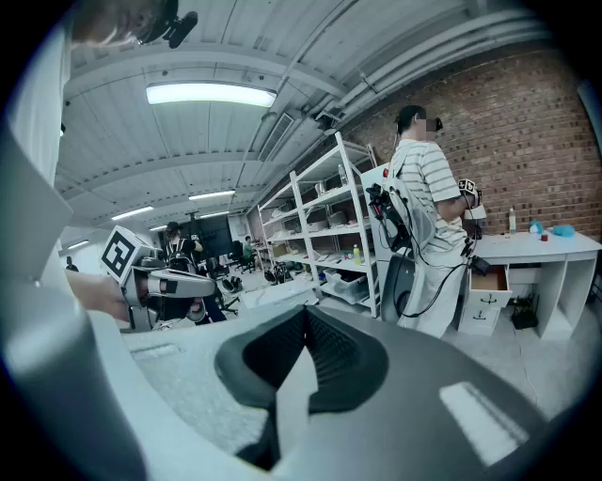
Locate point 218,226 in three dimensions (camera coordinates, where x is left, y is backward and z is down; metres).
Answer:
(1.534, -2.332, -0.192)

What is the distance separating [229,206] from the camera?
225.04 inches

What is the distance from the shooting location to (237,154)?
2.566 m

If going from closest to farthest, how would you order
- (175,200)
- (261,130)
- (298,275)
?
(261,130)
(298,275)
(175,200)

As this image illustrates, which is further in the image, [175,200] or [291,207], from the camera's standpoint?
[175,200]

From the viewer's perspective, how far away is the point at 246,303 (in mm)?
1600

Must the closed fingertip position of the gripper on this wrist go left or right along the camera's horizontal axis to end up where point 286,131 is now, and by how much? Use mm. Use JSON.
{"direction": "left", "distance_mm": 255}

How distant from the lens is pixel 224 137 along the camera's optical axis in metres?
2.002

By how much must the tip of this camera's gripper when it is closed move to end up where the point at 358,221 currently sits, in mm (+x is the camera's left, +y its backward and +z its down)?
(-544, -1222, -212)

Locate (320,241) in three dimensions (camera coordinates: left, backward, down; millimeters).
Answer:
(-339, -2895, 90)

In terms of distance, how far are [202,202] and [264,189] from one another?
2.567 metres

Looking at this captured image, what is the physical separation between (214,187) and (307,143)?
3.361 metres

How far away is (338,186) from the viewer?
7.348 ft

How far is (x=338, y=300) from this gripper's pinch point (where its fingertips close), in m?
2.165

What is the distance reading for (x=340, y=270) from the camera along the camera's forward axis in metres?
2.003

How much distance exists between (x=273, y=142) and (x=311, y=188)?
1.134 metres

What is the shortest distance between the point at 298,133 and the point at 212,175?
8.694 ft

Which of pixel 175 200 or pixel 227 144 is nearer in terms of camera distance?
pixel 227 144

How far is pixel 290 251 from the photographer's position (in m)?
3.294

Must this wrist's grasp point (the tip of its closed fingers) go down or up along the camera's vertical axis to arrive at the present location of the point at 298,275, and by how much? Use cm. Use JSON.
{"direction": "down", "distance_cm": 75.2}

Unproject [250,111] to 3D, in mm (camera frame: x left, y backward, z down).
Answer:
(783, -1609, -1865)

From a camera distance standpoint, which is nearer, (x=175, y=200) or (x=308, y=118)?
(x=308, y=118)

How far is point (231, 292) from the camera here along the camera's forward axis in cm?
313.6

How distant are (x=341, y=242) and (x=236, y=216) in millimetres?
5446

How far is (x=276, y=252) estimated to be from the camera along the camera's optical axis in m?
3.319

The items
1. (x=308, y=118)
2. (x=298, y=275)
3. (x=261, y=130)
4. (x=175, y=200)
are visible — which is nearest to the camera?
(x=308, y=118)

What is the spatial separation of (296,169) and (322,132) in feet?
3.658
